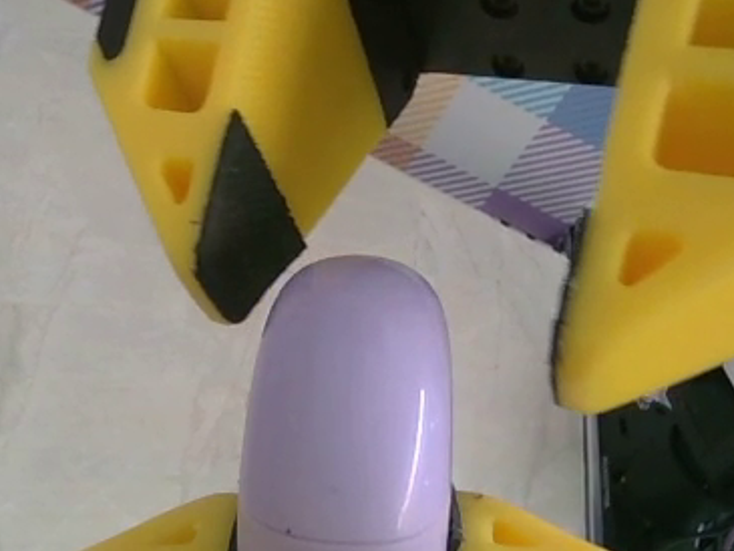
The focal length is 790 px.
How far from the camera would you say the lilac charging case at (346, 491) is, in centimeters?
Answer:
6.7
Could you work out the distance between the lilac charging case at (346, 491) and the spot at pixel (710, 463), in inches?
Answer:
18.9
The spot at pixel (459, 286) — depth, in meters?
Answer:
0.653
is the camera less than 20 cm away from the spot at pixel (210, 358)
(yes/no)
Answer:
no
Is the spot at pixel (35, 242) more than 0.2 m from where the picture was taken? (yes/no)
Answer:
yes
